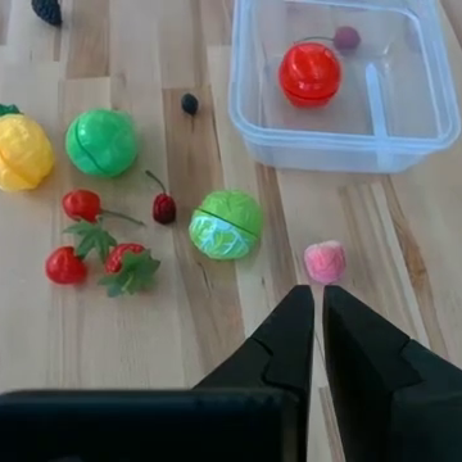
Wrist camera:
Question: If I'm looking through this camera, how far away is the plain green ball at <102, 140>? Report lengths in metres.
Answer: About 0.30 m.

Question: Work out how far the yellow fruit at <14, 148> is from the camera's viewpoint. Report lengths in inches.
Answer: It's roughly 11 in from the lens.

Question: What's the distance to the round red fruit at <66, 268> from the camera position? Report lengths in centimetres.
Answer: Depth: 28 cm.

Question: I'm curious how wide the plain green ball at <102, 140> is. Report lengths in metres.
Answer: I'd estimate 0.05 m.

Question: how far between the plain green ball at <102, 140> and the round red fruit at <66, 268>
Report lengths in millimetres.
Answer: Roughly 95 mm in a straight line.

